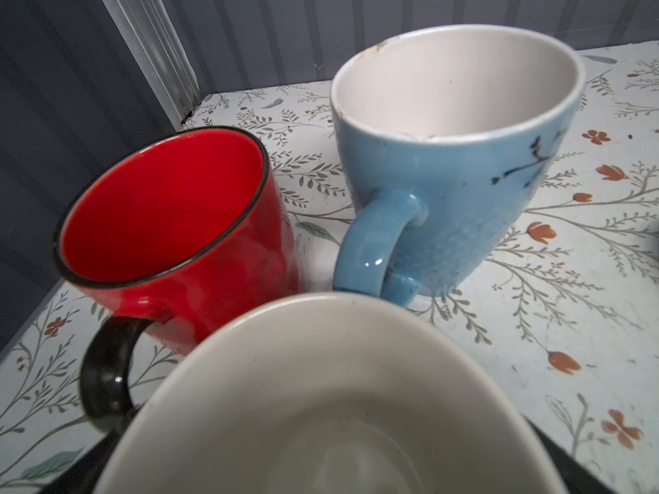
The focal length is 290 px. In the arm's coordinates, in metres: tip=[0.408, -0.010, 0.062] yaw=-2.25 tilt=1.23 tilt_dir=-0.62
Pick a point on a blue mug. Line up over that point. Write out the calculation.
Blue mug: pixel (455, 102)
Where the gripper would land: (342, 433)
Error right in the picture ≈ 0.067 m
Error up in the picture ≈ 0.104 m
Picture right, in the arm's axes = (cos(yaw), sin(yaw)) = (cos(-2.25), sin(-2.25)) = (-0.628, -0.778)
Picture up, in the arm's axes = (-sin(yaw), cos(yaw)) = (0.778, -0.628)
Move = error right × picture right + error up × picture up = 0.067 × (-0.628, -0.778) + 0.104 × (0.778, -0.628) = (0.039, -0.117) m
New position = tip + move = (0.408, -0.010) + (0.039, -0.117) = (0.447, -0.127) m
Length of the move = √(0.039² + (-0.117)²) = 0.123 m
Lined up before moving (within 0.02 m)? 0.123 ≥ 0.02, so no
